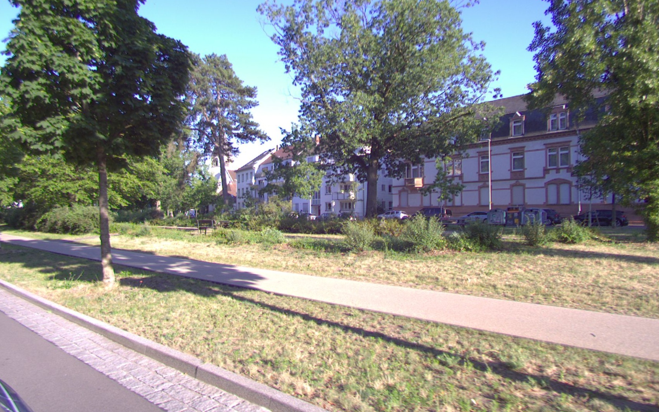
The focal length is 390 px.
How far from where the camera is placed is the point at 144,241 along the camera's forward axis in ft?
61.1

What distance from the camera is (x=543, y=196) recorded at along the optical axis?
4238 centimetres

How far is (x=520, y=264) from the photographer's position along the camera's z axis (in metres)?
9.05

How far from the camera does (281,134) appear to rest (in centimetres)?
5433

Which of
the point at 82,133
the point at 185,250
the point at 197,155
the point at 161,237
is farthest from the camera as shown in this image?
the point at 197,155

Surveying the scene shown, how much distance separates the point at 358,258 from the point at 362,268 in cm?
147

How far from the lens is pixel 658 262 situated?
9.03m

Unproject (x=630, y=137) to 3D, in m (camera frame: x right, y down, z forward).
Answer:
(10.12, -2.23, 13.41)

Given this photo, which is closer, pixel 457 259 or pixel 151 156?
pixel 151 156

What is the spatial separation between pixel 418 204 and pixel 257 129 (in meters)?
23.6

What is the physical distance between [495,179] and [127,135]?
4421 cm

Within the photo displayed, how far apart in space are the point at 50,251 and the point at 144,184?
15887 mm

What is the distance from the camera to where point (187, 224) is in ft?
152

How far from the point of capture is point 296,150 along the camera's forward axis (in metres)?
55.4

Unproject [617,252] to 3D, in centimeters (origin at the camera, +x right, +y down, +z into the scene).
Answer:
(772, 121, 1065)

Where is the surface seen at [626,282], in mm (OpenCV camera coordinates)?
(5250, 1309, 7057)

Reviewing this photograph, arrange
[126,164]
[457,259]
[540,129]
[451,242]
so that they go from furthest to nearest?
[540,129], [451,242], [457,259], [126,164]

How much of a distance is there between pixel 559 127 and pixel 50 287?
4609 centimetres

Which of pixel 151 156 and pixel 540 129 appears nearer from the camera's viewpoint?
pixel 151 156

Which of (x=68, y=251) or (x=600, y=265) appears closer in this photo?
(x=600, y=265)

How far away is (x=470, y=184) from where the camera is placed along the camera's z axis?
47.9 m

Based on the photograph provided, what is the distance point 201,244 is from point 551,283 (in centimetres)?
1259

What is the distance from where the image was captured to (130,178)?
2972 cm
